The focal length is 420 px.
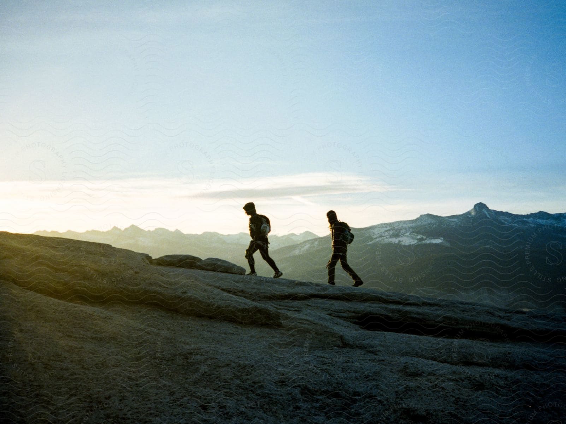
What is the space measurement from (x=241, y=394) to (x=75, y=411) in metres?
3.02

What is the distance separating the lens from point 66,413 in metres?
7.44

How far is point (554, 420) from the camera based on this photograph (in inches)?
342

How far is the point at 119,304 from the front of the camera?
12526 millimetres

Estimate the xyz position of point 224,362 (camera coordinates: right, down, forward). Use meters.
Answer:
(-1.33, 3.44, 9.53)

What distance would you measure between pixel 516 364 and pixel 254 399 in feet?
24.3

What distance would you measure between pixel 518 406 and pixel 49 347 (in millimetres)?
10234

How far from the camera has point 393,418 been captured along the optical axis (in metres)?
8.30

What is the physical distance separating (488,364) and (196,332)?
7918mm

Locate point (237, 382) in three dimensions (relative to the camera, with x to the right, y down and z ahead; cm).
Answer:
(-95, 364, 888)

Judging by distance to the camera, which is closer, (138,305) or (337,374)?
(337,374)

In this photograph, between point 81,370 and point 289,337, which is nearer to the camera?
point 81,370

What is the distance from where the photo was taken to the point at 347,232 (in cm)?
1939

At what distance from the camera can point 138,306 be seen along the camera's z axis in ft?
41.4

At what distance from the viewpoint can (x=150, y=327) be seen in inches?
441

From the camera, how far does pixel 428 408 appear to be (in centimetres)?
846

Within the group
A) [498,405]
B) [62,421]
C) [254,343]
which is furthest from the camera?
[254,343]

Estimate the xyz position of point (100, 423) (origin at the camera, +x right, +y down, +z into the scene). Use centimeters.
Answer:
(-317, 369, 736)

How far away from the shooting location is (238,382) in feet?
29.2

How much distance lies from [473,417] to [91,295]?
10633 millimetres

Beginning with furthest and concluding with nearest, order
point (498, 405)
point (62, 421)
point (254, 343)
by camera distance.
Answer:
point (254, 343)
point (498, 405)
point (62, 421)

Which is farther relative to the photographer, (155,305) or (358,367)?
(155,305)

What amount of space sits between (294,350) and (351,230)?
9.97m
